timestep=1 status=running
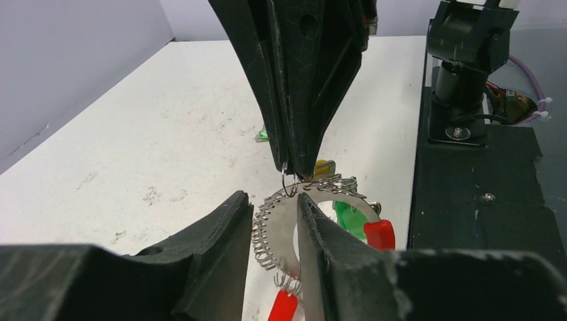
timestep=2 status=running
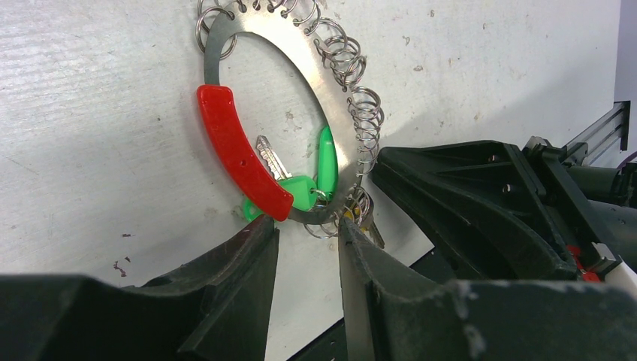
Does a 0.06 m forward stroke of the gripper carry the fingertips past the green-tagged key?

yep

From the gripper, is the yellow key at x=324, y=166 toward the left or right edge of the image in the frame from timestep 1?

right

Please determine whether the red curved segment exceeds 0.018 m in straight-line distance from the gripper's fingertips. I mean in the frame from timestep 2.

yep

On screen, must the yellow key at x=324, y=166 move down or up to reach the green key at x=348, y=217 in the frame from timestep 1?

down

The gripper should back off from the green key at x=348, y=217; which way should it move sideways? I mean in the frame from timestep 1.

left

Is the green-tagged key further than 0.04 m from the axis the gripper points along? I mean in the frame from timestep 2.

nope

